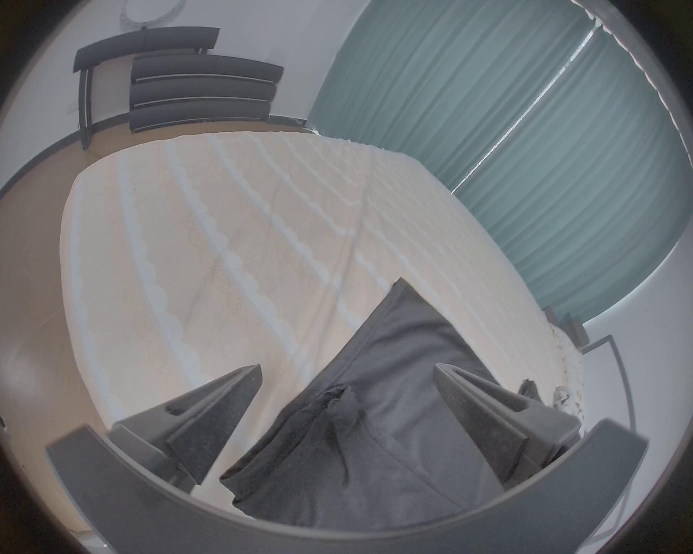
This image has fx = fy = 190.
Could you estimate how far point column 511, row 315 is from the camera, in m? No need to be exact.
about 0.48 m
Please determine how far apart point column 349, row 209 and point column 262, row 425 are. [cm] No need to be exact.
about 30 cm
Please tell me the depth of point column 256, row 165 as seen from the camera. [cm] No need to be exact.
about 26 cm
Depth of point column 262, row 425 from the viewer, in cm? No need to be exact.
about 11 cm
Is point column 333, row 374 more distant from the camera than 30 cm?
no
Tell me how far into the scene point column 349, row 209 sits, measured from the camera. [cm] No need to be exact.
about 30 cm
